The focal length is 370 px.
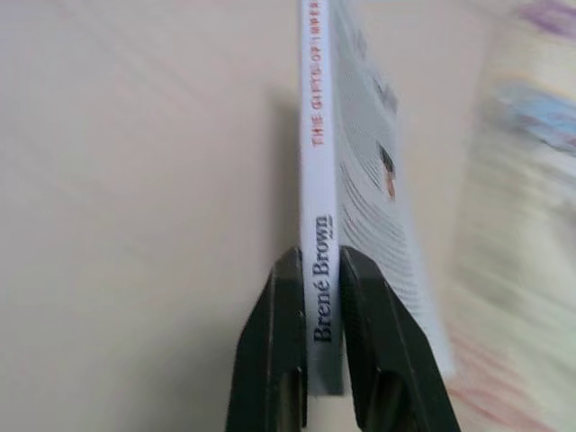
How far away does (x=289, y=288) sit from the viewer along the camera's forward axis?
0.08m

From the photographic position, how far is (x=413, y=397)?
0.06 m

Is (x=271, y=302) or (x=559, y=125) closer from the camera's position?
(x=271, y=302)

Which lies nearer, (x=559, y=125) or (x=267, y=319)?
(x=267, y=319)

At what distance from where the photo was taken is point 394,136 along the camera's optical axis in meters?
0.21

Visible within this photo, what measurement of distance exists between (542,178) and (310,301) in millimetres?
265

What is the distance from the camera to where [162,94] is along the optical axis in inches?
8.19

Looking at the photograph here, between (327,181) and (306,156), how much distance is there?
0.034 ft

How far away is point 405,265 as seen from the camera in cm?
17.2

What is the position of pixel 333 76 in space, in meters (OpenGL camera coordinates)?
(0.016, 0.045, -0.120)

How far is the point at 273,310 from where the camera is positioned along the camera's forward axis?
2.92 inches

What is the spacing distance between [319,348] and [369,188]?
0.09 metres

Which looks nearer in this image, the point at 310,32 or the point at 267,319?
the point at 267,319

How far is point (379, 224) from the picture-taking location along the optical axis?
0.16m

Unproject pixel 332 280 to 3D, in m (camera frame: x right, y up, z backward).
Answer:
(0.011, -0.017, -0.089)

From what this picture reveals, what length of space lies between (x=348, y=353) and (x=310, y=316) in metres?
0.01

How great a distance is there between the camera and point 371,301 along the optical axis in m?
0.08

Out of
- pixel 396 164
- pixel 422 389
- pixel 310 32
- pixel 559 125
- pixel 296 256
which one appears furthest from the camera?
pixel 559 125

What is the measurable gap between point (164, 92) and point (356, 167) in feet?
0.42

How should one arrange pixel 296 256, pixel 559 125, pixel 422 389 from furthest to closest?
pixel 559 125 → pixel 296 256 → pixel 422 389

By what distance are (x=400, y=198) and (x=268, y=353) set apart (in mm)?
146

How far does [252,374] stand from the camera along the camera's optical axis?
65 mm

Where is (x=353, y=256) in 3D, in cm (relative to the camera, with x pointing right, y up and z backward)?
(1.7, -1.1, -9.2)
